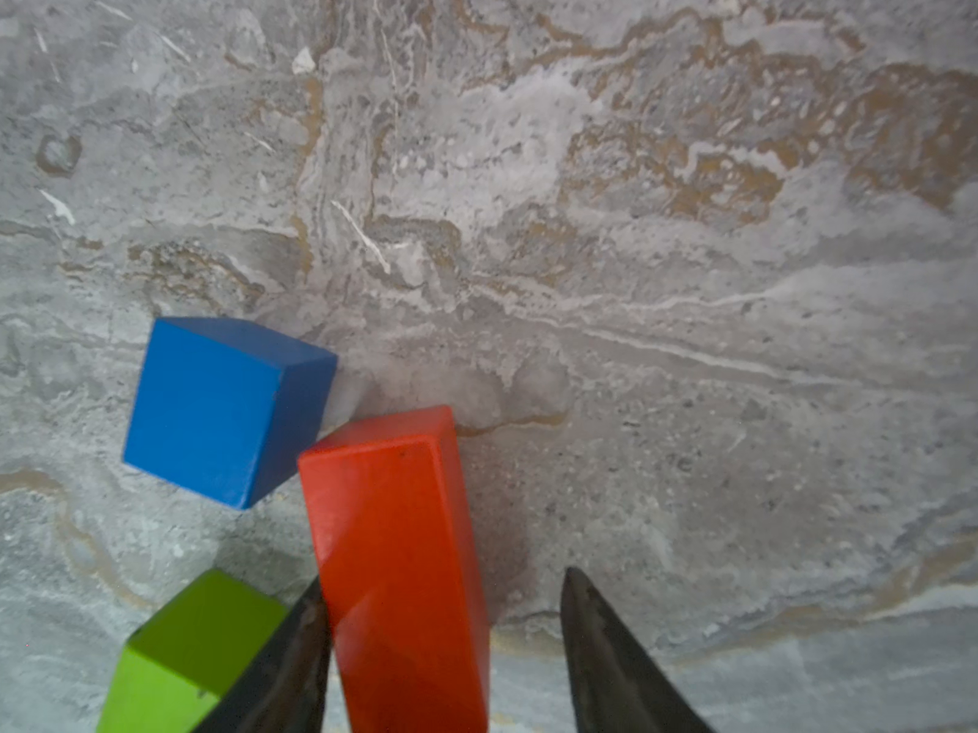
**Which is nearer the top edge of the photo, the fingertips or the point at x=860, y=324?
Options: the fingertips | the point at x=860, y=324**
the point at x=860, y=324

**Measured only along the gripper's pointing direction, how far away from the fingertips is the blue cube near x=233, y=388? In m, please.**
0.009 m

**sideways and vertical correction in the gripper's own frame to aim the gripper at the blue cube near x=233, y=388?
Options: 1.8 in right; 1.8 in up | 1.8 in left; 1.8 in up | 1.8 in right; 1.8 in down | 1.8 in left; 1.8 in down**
1.8 in left; 1.8 in up

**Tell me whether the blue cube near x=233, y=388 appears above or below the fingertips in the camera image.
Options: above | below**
above

